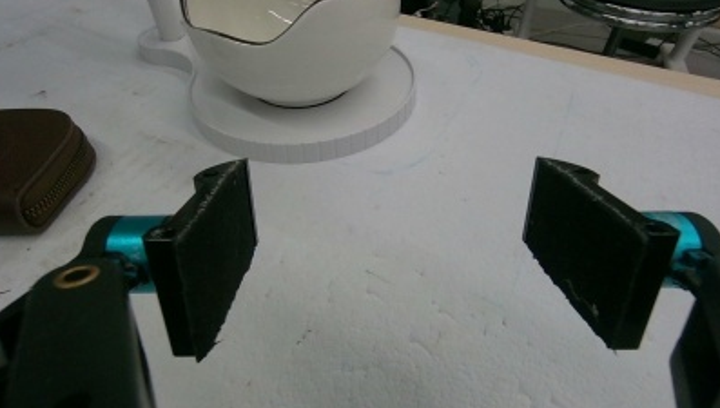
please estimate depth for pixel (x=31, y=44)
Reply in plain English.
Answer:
From the viewpoint of this photo, pixel (x=31, y=44) is 36.6 cm away.
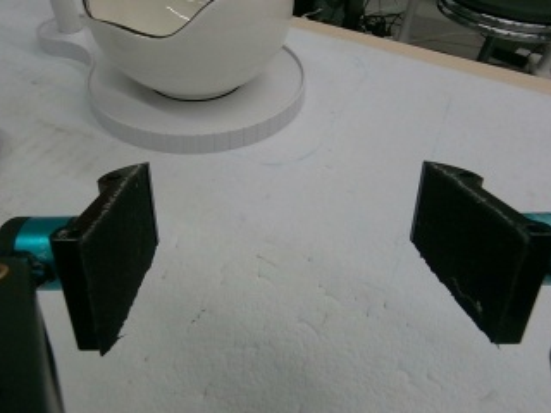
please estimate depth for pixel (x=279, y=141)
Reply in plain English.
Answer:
From the viewpoint of this photo, pixel (x=279, y=141) is 25.5 cm away.
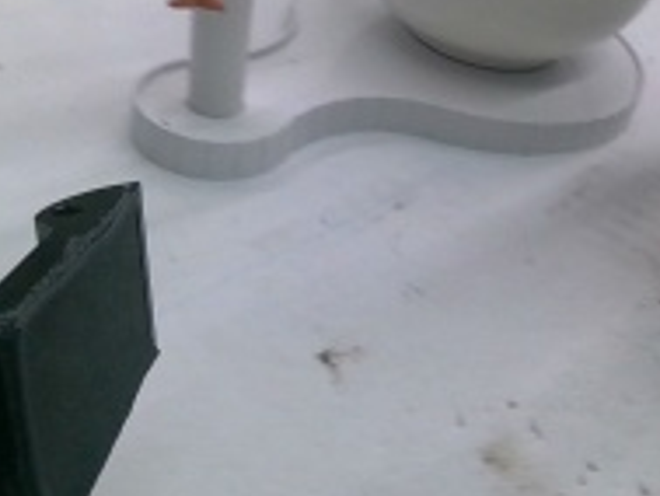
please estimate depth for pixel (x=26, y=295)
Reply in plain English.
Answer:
From the viewpoint of this photo, pixel (x=26, y=295) is 7.3 cm away.
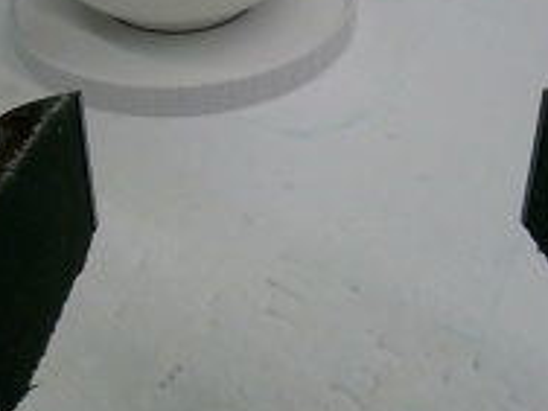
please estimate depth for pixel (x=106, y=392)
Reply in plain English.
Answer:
From the viewpoint of this photo, pixel (x=106, y=392) is 17.7 cm away.
